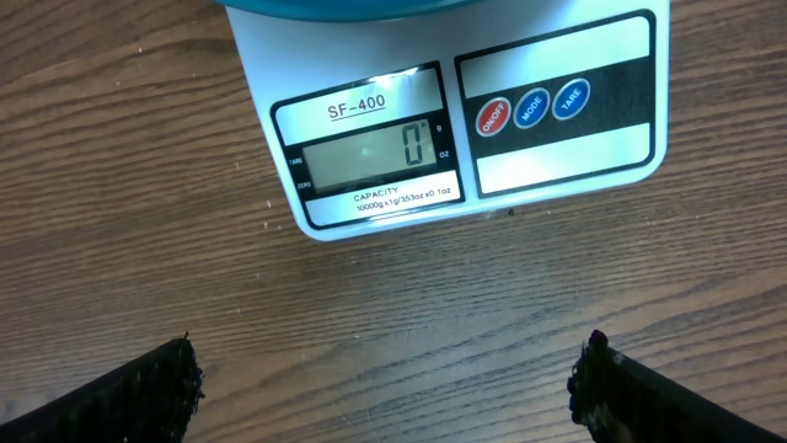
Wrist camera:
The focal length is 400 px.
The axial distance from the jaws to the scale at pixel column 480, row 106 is 84 millimetres.
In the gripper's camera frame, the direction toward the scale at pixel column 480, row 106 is up.
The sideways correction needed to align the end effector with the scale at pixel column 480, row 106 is 33 millimetres to the right.
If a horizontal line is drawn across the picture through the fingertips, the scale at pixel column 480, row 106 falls above it.
